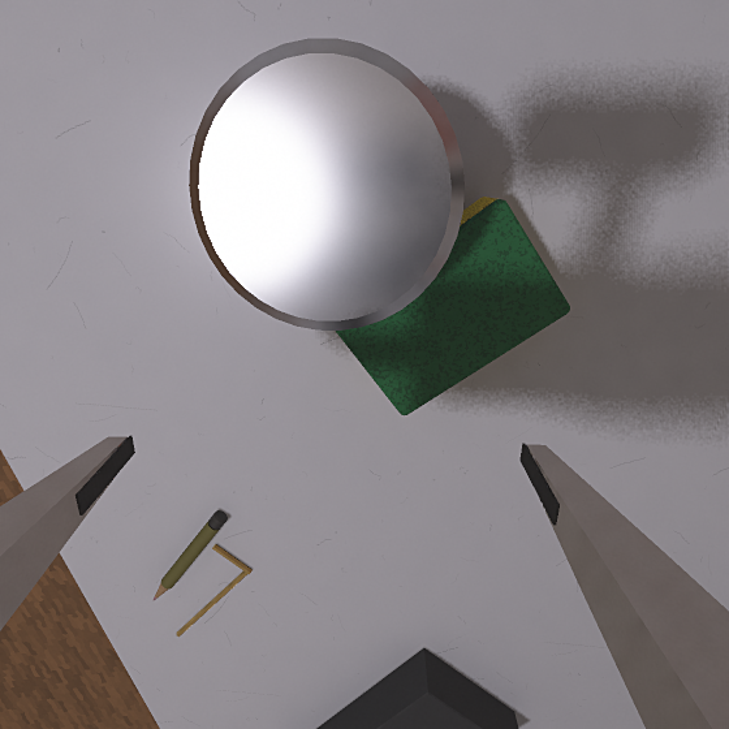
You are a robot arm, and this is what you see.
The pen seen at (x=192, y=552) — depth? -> The camera is 11.8 inches from the pen seen at (x=192, y=552).
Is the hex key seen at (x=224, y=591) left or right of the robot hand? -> Left, that's it.
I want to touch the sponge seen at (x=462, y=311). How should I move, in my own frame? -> Should be 2.0 inches right, 0.4 inches up and 3.8 inches forward.
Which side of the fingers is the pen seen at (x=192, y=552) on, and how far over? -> For the pen seen at (x=192, y=552): 3.8 inches left.
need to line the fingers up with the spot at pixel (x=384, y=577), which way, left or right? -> Easy: right.
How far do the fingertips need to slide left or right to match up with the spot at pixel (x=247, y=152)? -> Approximately 0.8 inches left.
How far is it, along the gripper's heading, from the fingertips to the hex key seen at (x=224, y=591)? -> Something like 5.1 inches.
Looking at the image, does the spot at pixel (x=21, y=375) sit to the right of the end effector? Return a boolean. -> false
